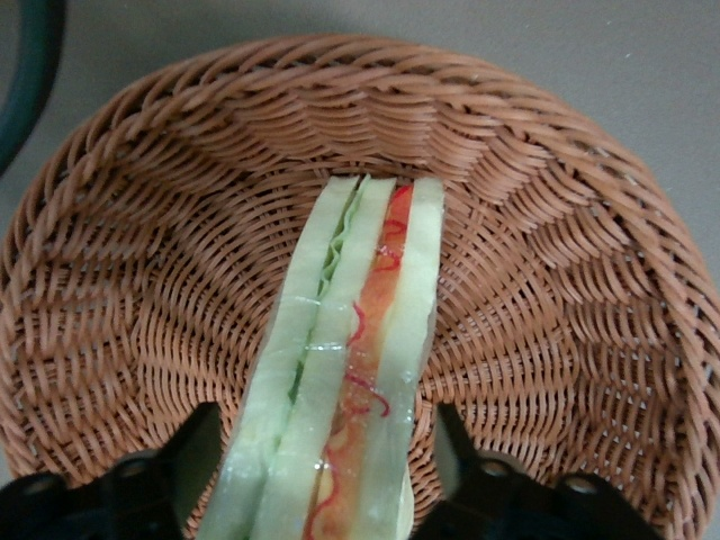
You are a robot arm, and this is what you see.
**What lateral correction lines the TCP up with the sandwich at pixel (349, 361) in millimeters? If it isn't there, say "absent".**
right: 8 millimetres

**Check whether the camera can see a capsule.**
no

